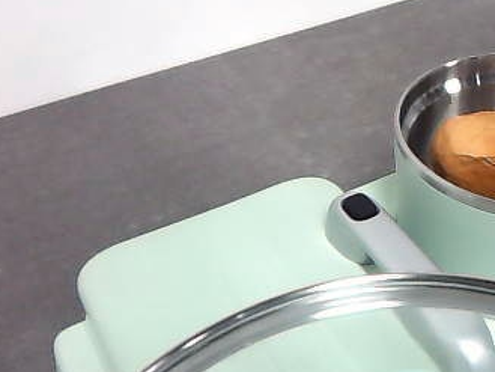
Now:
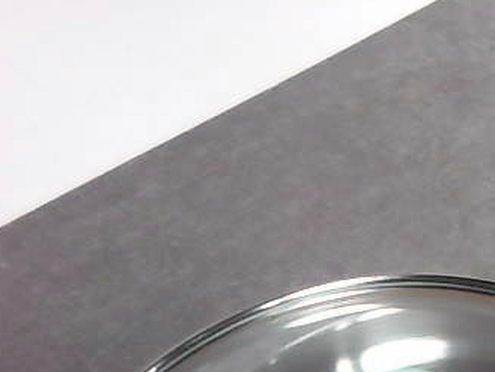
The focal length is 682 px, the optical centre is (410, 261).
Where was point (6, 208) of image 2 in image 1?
[292, 23]
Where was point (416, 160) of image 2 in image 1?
out of view
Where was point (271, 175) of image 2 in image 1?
[450, 36]
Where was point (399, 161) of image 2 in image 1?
out of view
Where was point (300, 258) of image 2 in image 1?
hidden
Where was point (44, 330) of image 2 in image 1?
[312, 89]
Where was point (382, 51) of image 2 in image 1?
out of view
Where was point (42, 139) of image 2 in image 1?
out of view
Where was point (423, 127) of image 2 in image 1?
out of view
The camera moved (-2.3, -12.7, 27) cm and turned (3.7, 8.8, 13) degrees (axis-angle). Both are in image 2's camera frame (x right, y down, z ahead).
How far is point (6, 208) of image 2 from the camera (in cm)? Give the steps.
In image 1: (292, 23)
Lens distortion: small
Corrected for the turn = (292, 23) rotated by (-3.7, -8.8, -13) degrees = (137, 107)
Disparity in x = 137 − 6 = 131 px
Pixels from centre = 137 − 410 = -273 px
Depth = (focal length × move right − pixels from centre × move ahead) / disparity = (682 × (-2.3) − (-273) × 27) / 131 = (-1568.6 − (-7371)) / 131 = 5802.4 / 131 = 44.3 cm
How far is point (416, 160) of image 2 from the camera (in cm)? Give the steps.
In image 1: out of view, so can't triangulate
Depth by eye ≈ 49.2 cm
